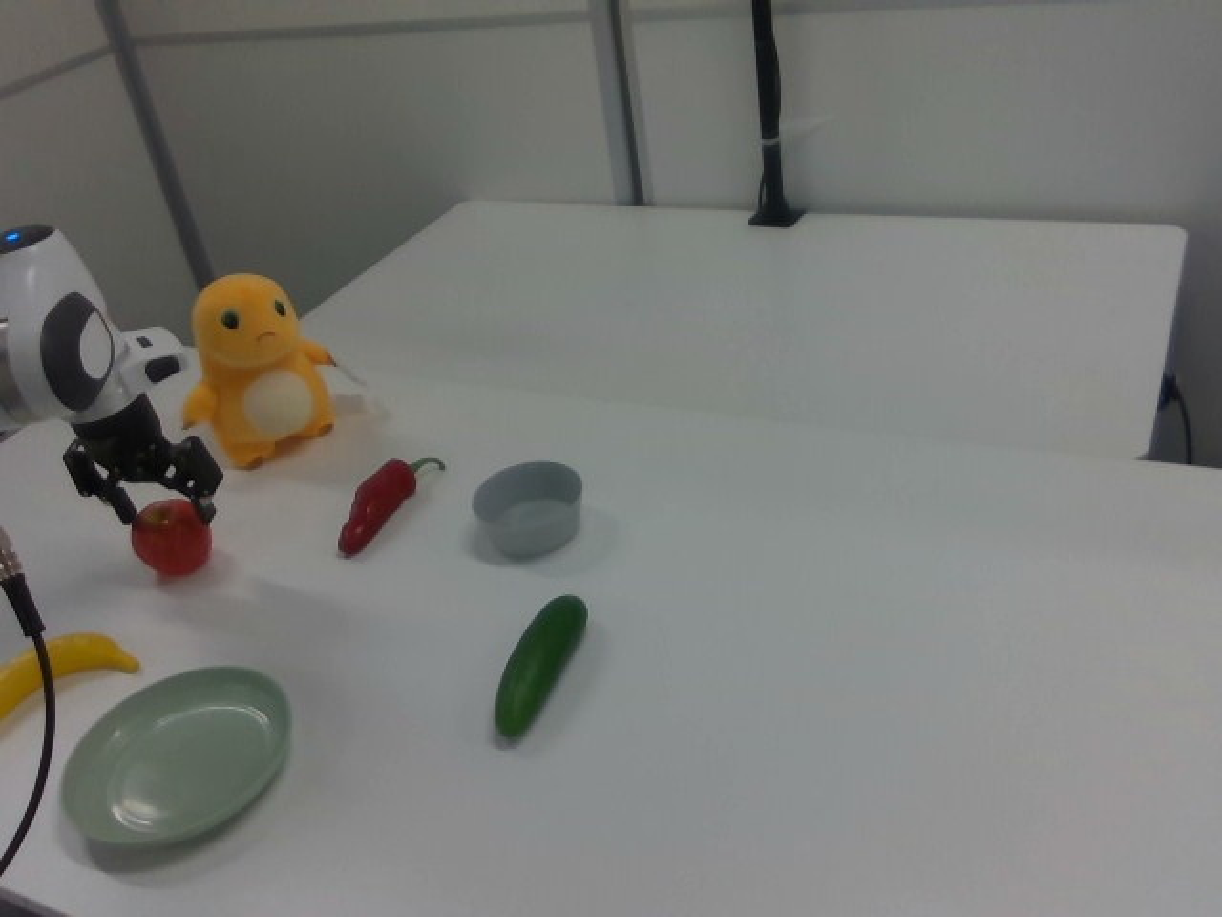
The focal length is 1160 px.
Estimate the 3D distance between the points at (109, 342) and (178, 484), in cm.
19.8
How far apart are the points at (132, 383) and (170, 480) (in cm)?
12.2
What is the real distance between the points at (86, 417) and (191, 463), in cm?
11.0
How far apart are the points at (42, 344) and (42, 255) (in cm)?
9.4
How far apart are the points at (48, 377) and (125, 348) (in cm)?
14.8
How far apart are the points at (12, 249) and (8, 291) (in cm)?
4.0
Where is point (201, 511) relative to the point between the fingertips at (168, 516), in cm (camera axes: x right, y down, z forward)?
4.5, -0.7, -2.9
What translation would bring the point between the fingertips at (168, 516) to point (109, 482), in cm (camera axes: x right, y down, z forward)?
-4.1, -3.8, -5.2
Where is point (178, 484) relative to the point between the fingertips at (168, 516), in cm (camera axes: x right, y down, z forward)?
3.2, -3.6, -5.9
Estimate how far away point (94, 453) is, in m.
1.13
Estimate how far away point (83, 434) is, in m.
1.12
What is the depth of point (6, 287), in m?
0.97
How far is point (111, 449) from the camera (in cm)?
112.5
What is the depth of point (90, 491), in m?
1.21
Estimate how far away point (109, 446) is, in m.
1.12
